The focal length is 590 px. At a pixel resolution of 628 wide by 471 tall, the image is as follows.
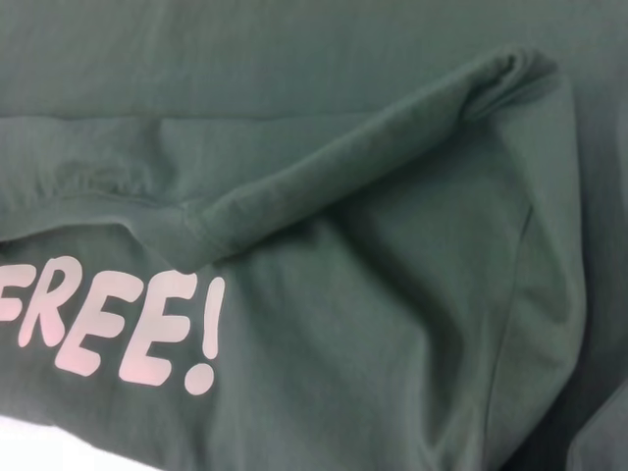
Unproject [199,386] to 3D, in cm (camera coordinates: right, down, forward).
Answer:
(-5.2, 6.5, 26.0)

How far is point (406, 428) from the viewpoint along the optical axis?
215 millimetres

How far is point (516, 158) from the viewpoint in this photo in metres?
0.23

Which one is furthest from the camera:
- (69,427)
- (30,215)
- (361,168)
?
(30,215)

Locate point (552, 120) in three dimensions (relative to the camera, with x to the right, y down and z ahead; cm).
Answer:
(8.8, -4.4, 22.7)

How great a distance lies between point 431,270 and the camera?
0.23 m

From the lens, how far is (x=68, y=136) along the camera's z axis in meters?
0.36

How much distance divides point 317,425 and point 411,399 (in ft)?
0.12

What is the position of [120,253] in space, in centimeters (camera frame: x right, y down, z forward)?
(-10.4, 0.9, 31.1)

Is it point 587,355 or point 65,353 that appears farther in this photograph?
point 65,353

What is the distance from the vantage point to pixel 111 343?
29.0cm

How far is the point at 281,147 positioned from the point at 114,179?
105 mm

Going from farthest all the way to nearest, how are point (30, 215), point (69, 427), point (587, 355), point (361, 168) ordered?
point (30, 215)
point (69, 427)
point (361, 168)
point (587, 355)

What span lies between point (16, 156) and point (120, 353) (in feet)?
0.55

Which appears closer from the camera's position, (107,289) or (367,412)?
(367,412)

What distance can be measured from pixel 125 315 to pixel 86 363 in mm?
29

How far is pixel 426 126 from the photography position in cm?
22.9

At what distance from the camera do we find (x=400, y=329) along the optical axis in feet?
0.74

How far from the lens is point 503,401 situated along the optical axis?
205 millimetres

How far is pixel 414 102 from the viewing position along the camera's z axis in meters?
0.23

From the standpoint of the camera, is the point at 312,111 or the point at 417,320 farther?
the point at 312,111

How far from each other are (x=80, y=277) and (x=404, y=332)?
18.3 cm

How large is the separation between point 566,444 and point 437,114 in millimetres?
124
